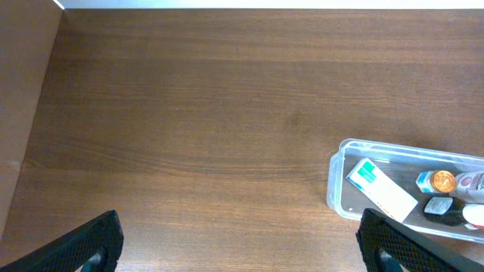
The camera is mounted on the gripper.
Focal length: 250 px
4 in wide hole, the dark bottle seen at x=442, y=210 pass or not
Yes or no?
yes
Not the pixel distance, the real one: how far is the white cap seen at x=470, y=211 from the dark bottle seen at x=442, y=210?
around 1.9 in
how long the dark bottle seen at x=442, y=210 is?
around 2.8 in
